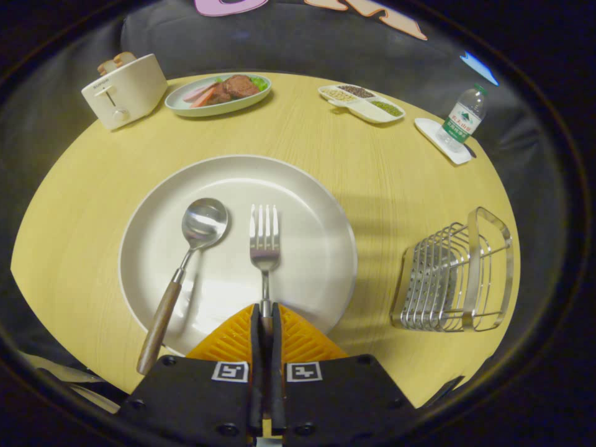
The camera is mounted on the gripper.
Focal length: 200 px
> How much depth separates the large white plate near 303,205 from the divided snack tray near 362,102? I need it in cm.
13.5 centimetres
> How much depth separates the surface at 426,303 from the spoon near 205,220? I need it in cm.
4.5 centimetres
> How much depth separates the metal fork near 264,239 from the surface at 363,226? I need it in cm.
3.8 centimetres
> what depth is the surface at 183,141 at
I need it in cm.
25.3 centimetres
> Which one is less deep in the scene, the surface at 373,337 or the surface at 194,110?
the surface at 373,337
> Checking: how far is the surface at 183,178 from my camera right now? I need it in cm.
18.1 centimetres
